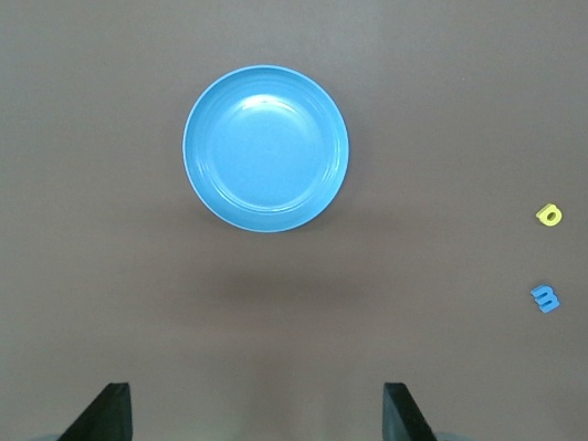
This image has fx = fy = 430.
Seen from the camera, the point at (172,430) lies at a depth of 63.5 cm.
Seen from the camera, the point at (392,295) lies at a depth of 58.0 cm.
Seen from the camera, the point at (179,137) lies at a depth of 53.1 cm.
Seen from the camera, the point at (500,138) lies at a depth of 53.0 cm.
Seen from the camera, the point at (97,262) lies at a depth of 57.1 cm.
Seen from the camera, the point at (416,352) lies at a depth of 60.1 cm.
